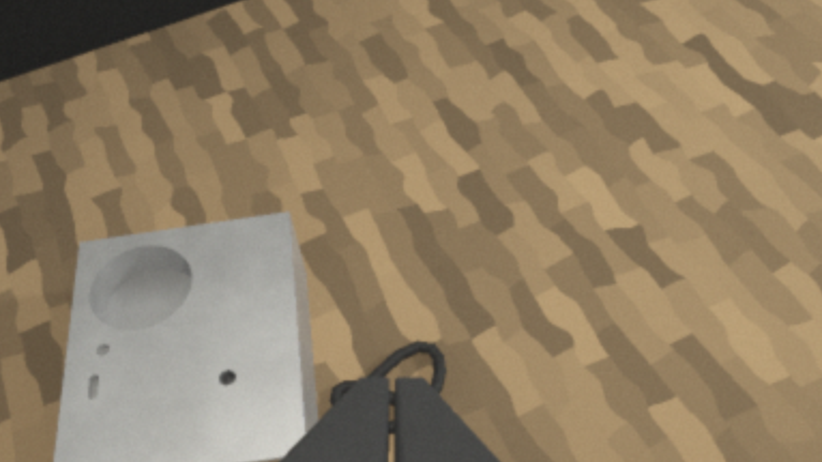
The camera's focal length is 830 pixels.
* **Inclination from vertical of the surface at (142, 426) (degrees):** 90
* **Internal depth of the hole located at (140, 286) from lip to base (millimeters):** 21
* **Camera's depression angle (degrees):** 51
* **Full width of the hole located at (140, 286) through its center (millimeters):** 52
